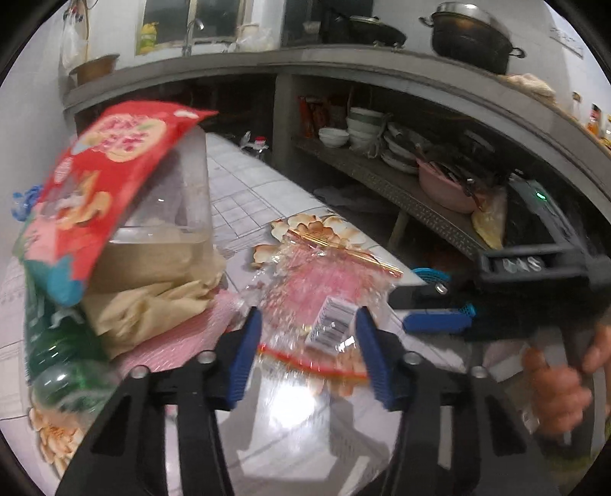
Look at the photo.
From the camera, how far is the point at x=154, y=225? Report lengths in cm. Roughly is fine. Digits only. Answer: 13
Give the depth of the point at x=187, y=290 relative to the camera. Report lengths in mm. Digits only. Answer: 144
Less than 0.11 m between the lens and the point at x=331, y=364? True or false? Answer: False
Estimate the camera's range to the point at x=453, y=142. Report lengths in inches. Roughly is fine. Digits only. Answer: 28
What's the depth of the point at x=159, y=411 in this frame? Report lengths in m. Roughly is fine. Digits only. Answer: 0.06
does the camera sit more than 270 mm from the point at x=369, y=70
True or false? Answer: True
